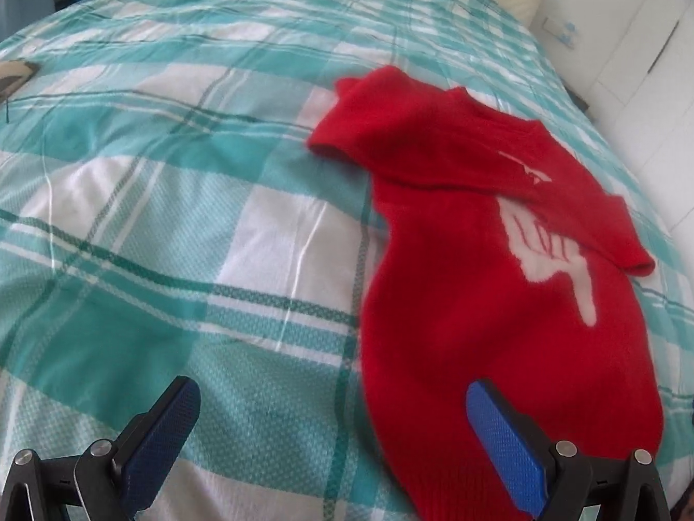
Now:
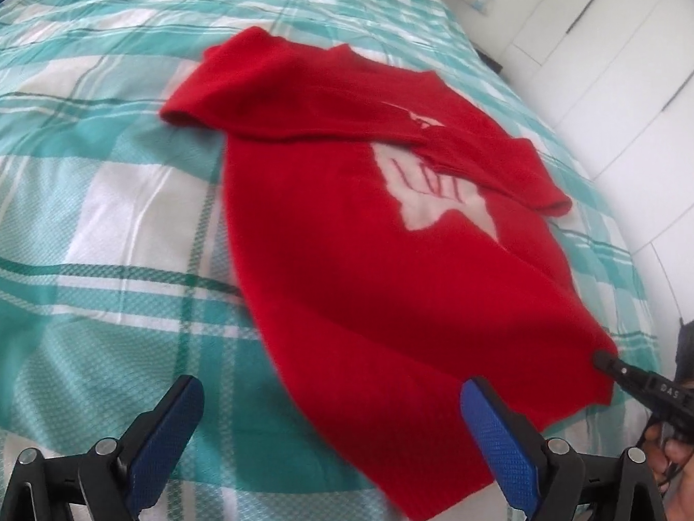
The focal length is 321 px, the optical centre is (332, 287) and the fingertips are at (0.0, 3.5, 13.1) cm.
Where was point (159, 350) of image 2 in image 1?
[319, 382]
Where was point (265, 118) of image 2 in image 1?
[407, 163]
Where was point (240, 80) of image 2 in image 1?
[385, 121]
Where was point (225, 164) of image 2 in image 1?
[373, 205]
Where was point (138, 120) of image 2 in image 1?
[279, 144]
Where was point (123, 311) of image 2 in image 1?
[283, 341]
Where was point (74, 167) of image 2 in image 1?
[222, 185]
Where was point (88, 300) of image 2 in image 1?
[243, 324]
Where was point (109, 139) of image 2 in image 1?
[256, 161]
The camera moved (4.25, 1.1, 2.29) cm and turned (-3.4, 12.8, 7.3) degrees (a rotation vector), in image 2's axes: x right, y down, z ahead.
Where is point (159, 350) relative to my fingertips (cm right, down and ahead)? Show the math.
Match in image 1: (319, 382)
Lens distortion: too large to triangulate
Depth ≈ 11.9 cm
Right of the camera ≈ -7.3 cm
Down from the camera ≈ 2.6 cm
From the fingertips = (right, down, depth) - fingertips = (-7.3, 2.6, 11.9) - (0.0, 3.5, 13.1) = (-7.3, -0.9, -1.2) cm
Is that point where the fingertips would close? no
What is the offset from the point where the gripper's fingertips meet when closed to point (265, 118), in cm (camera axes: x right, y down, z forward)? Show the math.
Match in image 1: (407, 163)
Lens distortion: too large to triangulate
Depth ≈ 21.4 cm
Right of the camera ≈ -5.0 cm
Down from the camera ≈ -12.7 cm
From the fingertips = (right, down, depth) - fingertips = (-5.0, -12.7, 21.4) - (0.0, 3.5, 13.1) = (-5.0, -16.2, 8.3) cm
Is that point where the fingertips would close? no
